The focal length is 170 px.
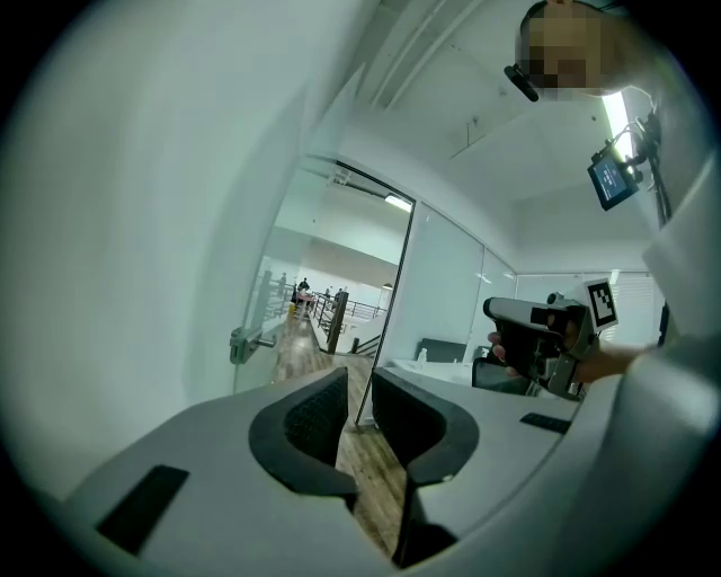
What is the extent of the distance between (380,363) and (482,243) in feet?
6.57

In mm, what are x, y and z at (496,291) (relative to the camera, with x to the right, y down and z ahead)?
(1964, 70, 2091)

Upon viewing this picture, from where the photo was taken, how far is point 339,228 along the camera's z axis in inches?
122.13

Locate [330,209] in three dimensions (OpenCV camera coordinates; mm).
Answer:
(-570, -1465, 3021)

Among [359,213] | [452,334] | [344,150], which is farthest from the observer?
[359,213]

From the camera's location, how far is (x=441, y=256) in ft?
5.53

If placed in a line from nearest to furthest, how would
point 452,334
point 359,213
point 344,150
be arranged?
point 344,150, point 452,334, point 359,213

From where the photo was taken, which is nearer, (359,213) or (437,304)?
(437,304)

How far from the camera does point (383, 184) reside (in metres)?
1.45

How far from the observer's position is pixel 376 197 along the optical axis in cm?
332.1

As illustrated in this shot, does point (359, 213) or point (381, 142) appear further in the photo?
point (359, 213)

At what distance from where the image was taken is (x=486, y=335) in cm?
198.7

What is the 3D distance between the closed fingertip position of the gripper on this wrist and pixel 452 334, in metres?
2.02

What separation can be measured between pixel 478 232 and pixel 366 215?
2.08 meters

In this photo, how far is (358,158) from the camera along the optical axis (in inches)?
50.90

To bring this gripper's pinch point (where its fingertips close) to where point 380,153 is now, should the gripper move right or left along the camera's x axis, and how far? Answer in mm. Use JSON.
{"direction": "right", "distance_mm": 175}

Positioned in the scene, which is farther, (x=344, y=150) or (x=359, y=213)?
(x=359, y=213)

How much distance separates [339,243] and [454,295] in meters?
2.18

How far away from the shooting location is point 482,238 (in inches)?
77.09

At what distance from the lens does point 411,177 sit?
4.955ft

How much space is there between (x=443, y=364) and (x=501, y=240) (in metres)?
2.11

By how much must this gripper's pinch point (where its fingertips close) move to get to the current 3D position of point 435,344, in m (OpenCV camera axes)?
(0.768, 0.550, 1.530)

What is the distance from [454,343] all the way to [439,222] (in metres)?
1.36

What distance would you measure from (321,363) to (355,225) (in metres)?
2.59

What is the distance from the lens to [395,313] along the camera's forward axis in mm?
1486

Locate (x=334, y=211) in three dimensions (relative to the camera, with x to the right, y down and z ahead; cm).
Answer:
(-50.8, -142.6, 304.3)

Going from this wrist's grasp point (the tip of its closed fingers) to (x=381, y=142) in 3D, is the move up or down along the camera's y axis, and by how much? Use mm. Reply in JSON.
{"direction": "up", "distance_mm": 1467}
